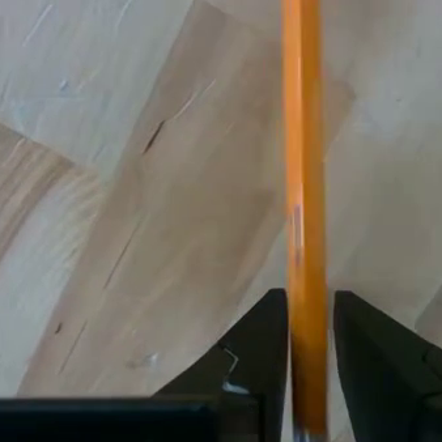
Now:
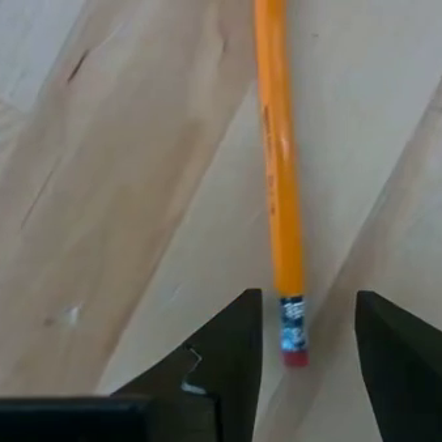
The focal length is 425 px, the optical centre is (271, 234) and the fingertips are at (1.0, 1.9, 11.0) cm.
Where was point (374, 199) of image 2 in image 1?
out of view
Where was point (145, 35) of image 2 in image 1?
[219, 106]
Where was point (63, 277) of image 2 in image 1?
[144, 328]
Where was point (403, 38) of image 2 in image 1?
out of view
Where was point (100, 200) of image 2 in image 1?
[175, 263]
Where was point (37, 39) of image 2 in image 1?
[116, 112]
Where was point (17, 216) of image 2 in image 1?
[102, 274]
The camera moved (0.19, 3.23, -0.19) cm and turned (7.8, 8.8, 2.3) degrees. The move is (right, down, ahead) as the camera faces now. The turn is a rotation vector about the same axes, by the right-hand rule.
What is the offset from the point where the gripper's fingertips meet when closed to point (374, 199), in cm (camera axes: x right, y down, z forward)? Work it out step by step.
Match in image 1: out of view, so can't triangulate
Depth ≈ 11.5 cm
Right of the camera = (x - centre x) · depth / focal length = (374 - 271) · 11.5 / 425 = 2.8 cm
Down from the camera = (y - centre y) · depth / focal length = (199 - 234) · 11.5 / 425 = -0.9 cm
From the fingertips = (right, down, depth) - fingertips = (2.8, -0.9, 11.5) - (1.0, 1.9, 11.0) = (1.8, -2.8, 0.5) cm
Between the fingers? no
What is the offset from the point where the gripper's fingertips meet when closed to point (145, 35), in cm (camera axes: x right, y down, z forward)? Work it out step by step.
Match in image 1: (219, 106)
Lens distortion: small
Corrected for the turn = (219, 106) rotated by (-7.8, -8.8, -2.3) degrees = (150, 168)
Parallax in y = 168 - 35 = 133 px
Pixels from centre = 168 - 234 = -66 px
Depth = (focal length · move down - pixels from centre · move ahead) / parallax = (425 · 3.23 - (-66) · (-0.19)) / 133 = (1372.75 - 12.54) / 133 = 1360.21 / 133 = 10.2 cm
Right of the camera = (x - centre x) · depth / focal length = (145 - 271) · 10.2 / 425 = -3.0 cm
Down from the camera = (y - centre y) · depth / focal length = (35 - 234) · 10.2 / 425 = -4.8 cm
From the fingertips = (right, down, depth) - fingertips = (-3.0, -4.8, 10.2) - (1.0, 1.9, 11.0) = (-4.0, -6.7, -0.8) cm
Between the fingers? no
